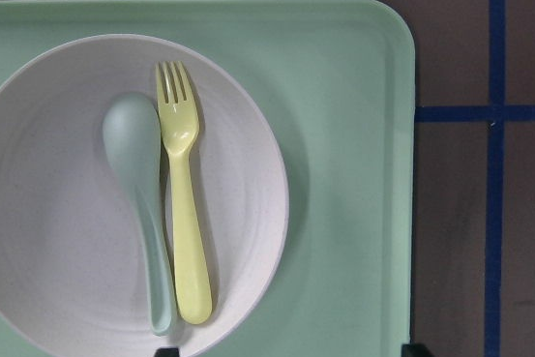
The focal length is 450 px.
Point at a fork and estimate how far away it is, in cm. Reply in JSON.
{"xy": [177, 107], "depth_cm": 27.9}
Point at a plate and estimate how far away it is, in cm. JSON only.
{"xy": [52, 248], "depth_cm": 28.8}
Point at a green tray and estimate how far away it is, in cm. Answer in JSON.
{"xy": [325, 65], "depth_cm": 28.3}
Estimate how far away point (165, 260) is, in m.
0.282
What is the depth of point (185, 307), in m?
0.275
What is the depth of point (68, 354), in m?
0.266
